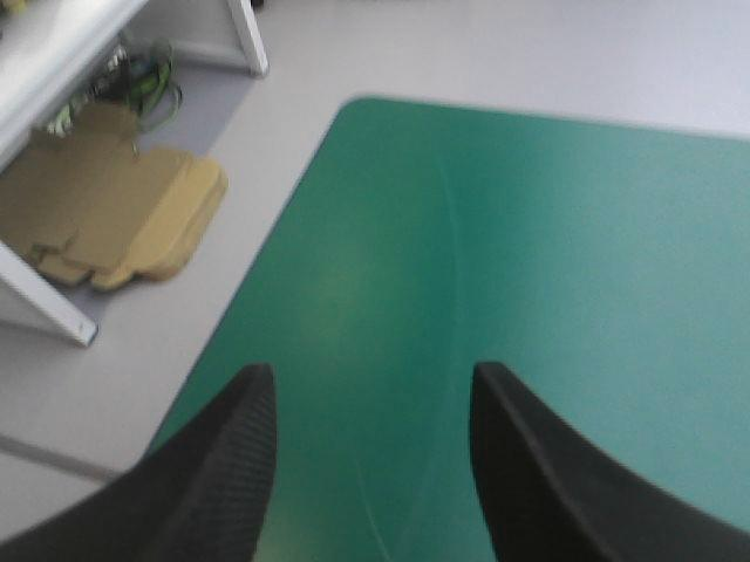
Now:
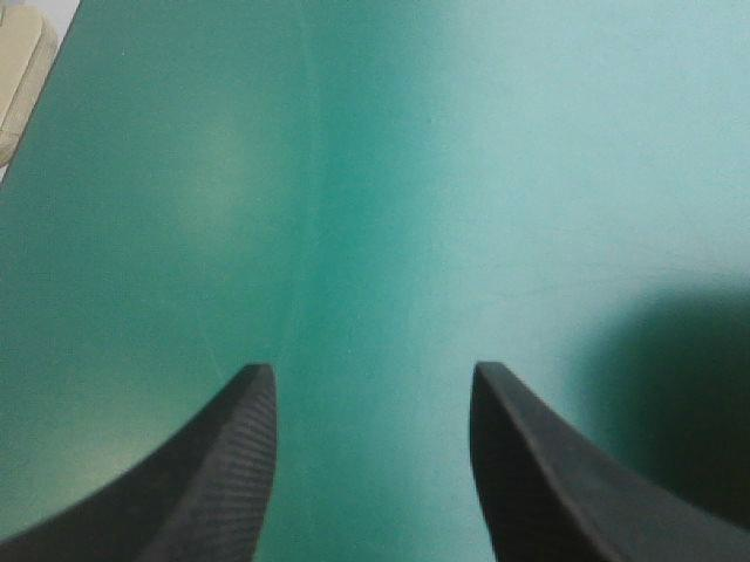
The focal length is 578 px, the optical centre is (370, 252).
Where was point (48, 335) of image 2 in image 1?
hidden
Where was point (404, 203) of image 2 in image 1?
hidden
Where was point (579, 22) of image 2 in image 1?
[697, 256]
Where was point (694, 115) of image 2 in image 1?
out of view
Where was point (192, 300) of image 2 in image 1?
[352, 458]
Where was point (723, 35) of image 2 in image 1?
out of view
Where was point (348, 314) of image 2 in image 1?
hidden
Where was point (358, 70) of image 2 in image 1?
[500, 278]
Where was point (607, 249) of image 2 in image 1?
[723, 469]
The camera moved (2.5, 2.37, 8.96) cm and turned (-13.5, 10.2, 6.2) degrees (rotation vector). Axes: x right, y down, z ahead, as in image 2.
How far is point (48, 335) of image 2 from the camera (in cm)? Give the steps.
In image 1: hidden, so can't triangulate
Estimated depth ≈ 32.4 cm
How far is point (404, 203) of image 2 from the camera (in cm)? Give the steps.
In image 1: hidden, so can't triangulate
Estimated depth ≈ 34.9 cm
